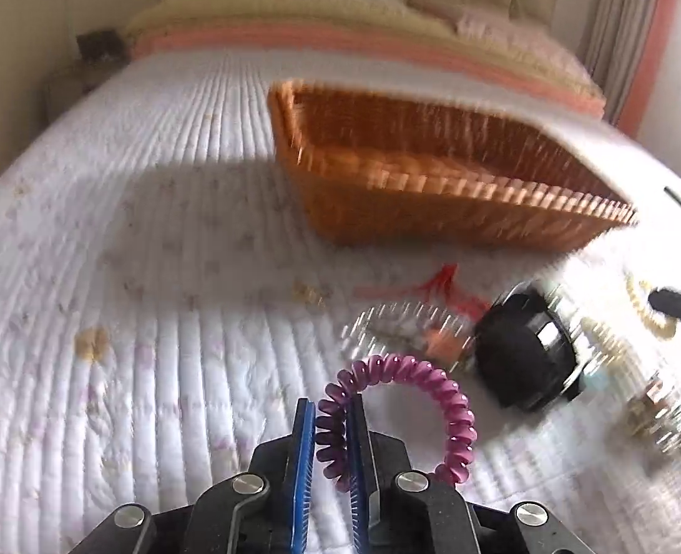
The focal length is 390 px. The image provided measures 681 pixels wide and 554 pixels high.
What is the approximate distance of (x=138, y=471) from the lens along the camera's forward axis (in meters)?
0.118

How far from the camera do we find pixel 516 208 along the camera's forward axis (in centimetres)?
20.8

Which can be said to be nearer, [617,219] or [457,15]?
[617,219]

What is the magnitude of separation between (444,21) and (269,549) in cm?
136.7

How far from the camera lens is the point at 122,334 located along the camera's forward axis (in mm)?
163

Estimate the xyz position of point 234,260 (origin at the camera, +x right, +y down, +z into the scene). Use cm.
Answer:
(-6.1, -1.0, 21.5)

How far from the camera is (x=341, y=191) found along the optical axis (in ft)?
0.616

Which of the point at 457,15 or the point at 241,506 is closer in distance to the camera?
the point at 241,506

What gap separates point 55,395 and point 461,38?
1320mm

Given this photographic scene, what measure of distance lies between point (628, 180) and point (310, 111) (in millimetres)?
643

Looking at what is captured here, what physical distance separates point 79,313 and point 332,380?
0.137m

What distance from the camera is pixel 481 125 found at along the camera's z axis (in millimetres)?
351

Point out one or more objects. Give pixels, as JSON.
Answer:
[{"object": "purple coil tie", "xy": [434, 389]}]

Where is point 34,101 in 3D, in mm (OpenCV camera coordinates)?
(-1221, -757, 1068)

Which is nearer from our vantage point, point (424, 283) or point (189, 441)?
point (189, 441)

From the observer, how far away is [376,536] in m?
0.059

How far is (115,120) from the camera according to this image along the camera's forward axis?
0.384 meters

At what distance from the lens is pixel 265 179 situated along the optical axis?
29.3 cm
